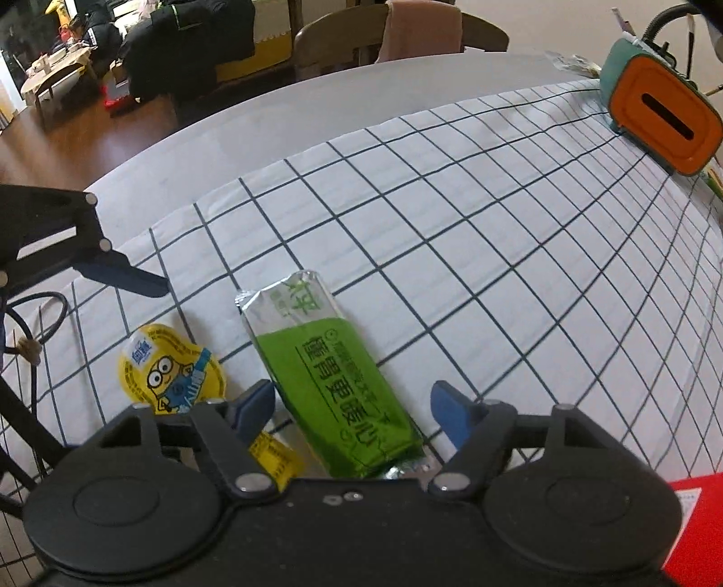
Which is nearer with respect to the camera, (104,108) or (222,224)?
(222,224)

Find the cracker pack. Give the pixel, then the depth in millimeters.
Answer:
(334, 375), 152 millimeters

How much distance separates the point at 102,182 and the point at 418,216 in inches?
11.28

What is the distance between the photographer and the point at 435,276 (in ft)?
0.658

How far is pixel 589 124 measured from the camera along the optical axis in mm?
316

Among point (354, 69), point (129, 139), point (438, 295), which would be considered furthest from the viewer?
point (129, 139)

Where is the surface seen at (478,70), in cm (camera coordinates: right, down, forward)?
(16.5, -31.9, 34.7)

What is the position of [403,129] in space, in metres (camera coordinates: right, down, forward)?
(0.043, -0.156, 0.263)

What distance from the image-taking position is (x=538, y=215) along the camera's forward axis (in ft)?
0.755

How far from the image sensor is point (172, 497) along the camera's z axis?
0.045 metres

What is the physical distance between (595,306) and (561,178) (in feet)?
0.440

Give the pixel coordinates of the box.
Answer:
(664,123)

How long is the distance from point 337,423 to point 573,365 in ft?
0.495

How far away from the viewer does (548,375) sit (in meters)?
0.176

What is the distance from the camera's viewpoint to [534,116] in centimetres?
30.1

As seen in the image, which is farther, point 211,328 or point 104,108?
point 104,108

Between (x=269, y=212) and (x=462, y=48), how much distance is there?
59.6 cm

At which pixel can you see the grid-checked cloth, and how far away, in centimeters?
(474,216), 22.3 centimeters

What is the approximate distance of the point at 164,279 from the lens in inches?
6.71

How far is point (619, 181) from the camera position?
0.268 m
